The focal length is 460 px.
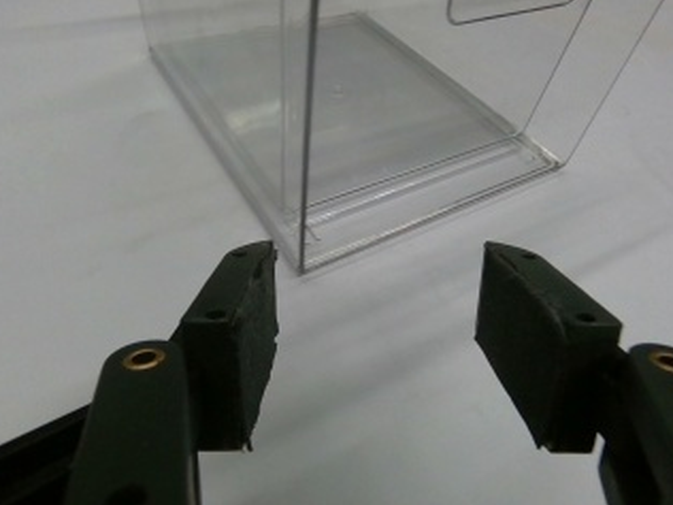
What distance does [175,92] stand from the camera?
0.820 feet

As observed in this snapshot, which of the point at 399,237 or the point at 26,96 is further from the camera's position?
the point at 26,96

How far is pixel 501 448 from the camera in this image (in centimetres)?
14.3

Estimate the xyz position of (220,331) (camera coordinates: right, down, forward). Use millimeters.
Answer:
(-18, 12, 71)

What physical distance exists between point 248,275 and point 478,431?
0.10 metres

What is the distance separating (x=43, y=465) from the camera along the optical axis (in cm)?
6.1

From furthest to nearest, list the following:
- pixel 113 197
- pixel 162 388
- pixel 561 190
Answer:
pixel 561 190 > pixel 113 197 > pixel 162 388

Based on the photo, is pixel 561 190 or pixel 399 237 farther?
pixel 561 190

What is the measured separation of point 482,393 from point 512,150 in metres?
0.14

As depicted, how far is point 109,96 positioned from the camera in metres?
0.24

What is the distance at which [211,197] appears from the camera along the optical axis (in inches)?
7.96

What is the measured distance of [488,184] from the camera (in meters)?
0.23

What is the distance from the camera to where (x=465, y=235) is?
0.665 feet

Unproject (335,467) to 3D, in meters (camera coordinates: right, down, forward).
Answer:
(0.000, 0.063, 0.135)

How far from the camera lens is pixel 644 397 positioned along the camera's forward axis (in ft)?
0.20

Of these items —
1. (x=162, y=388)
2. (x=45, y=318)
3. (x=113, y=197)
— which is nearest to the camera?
(x=162, y=388)

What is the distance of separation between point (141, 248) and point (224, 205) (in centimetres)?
3.9

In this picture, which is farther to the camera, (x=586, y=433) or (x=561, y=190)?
(x=561, y=190)

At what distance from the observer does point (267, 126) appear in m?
0.16

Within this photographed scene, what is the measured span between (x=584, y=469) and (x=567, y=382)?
0.304ft

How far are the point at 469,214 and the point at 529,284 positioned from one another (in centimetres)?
13.5

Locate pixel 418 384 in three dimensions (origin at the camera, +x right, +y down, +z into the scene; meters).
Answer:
(0.027, 0.044, 0.155)

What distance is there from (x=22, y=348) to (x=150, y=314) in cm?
4.0
